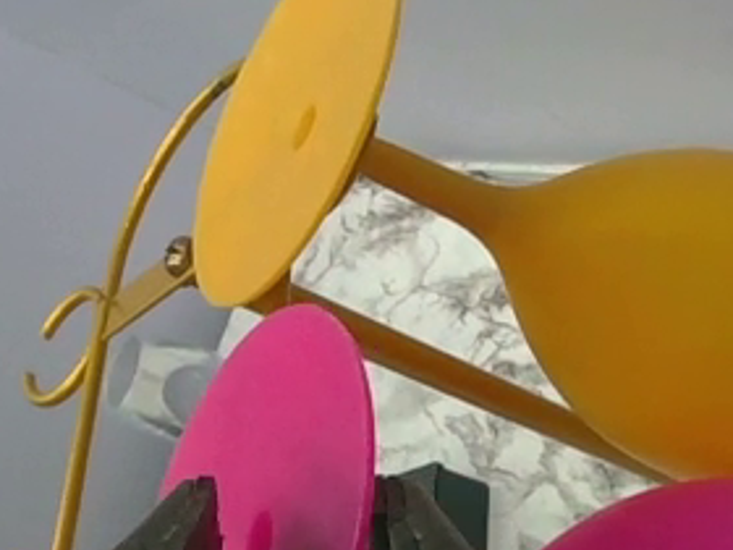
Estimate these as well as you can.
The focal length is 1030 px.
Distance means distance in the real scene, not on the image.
Between the spot at pixel [145, 95] and the spot at pixel [87, 134], what's the distance?
68mm
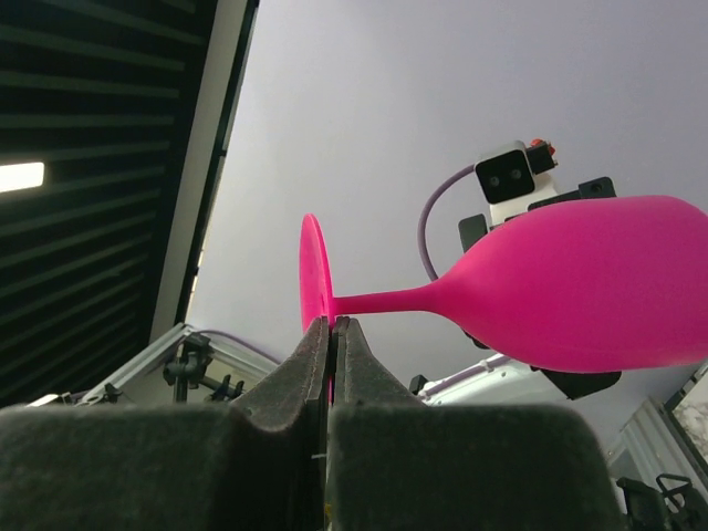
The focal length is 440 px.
Between the spot at pixel [410, 97] and the spot at pixel [615, 287], what's the distance?
632mm
